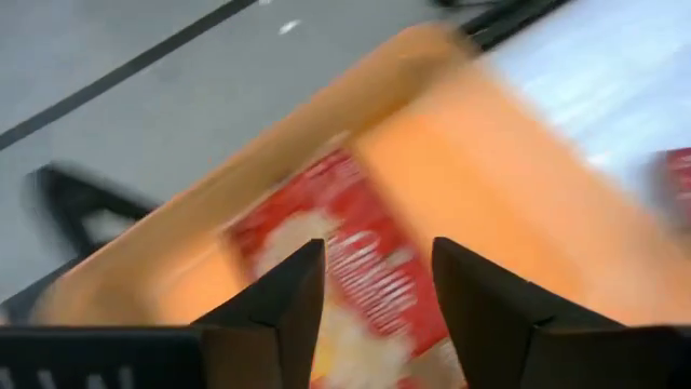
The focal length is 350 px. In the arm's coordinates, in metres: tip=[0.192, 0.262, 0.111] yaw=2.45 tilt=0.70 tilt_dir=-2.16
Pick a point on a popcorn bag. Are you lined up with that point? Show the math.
Popcorn bag: pixel (384, 347)
Spot straight below the gripper: (382, 290)
Error right in the picture ≈ 0.000 m
Error up in the picture ≈ -0.031 m
Picture right, in the arm's axes = (cos(yaw), sin(yaw)) = (cos(2.45), sin(2.45)) = (-0.770, 0.638)
Picture up, in the arm's axes = (-sin(yaw), cos(yaw)) = (-0.638, -0.770)
Move = error right * picture right + error up * picture up = 0.000 * (-0.770, 0.638) + (-0.031) * (-0.638, -0.770) = (0.020, 0.024) m
New position = tip + move = (0.192, 0.262) + (0.020, 0.024) = (0.212, 0.286) m
Distance to move = sqrt(0.020^2 + 0.024^2) = 0.031 m
Lined up (within 0.02 m)? 0.031 >= 0.02, so no
